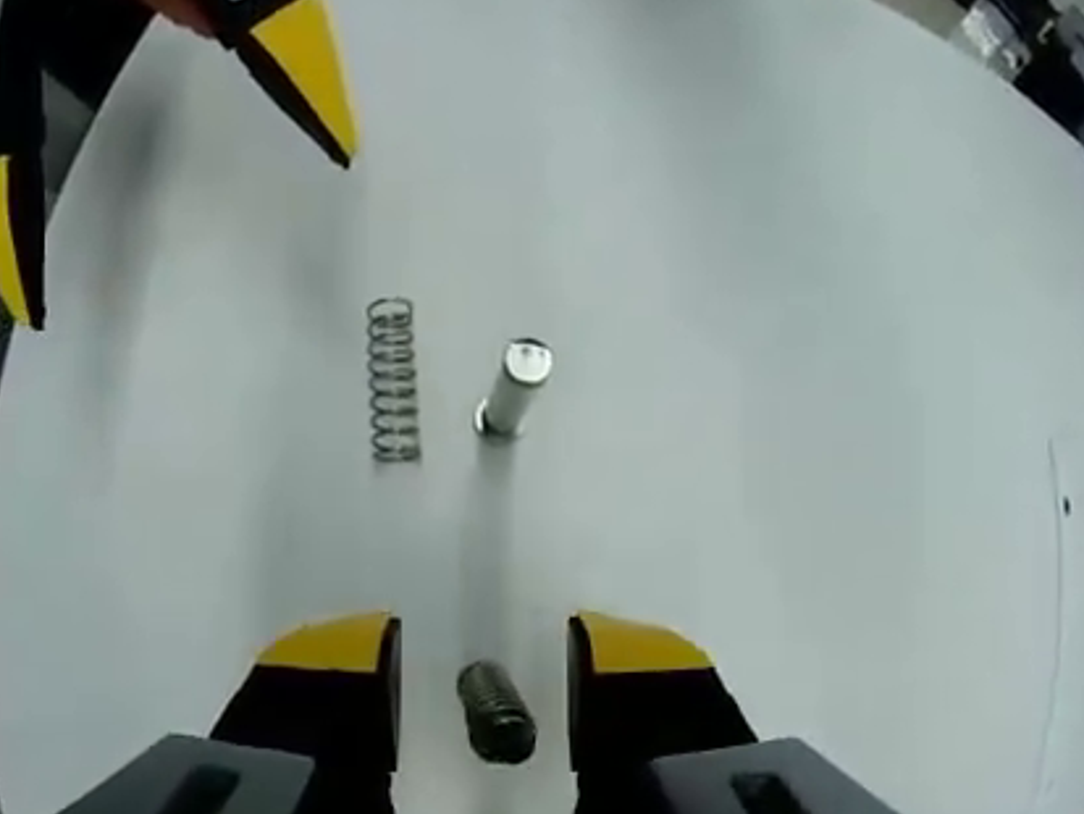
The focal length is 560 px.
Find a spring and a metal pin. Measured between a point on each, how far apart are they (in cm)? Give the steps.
Spring: at (395, 376), depth ≈ 18.3 cm
Metal pin: at (528, 361), depth ≈ 12.7 cm
Offset across the image ≈ 3.8 cm
Depth offset = 18.3 - 12.7 = 5.6 cm
Total distance = √(offset across the image² + depth offset²) = √(3.8² + 5.6²) = 6.8 cm
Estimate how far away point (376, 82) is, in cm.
22.9
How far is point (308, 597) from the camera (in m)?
0.159
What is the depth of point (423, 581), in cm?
16.3
